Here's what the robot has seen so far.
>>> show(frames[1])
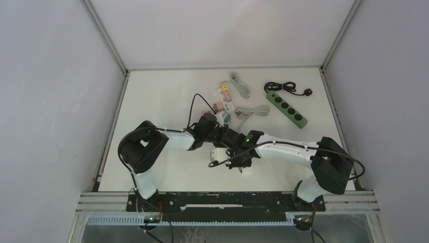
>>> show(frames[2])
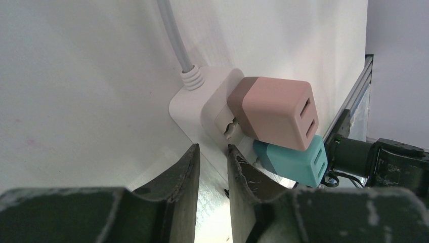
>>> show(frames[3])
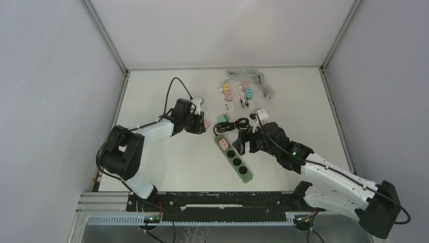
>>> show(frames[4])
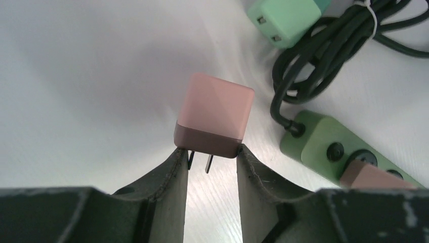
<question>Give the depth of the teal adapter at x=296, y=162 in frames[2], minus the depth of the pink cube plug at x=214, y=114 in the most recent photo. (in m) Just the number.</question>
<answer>0.02</answer>
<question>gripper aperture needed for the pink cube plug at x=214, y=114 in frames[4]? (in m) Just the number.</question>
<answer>0.04</answer>
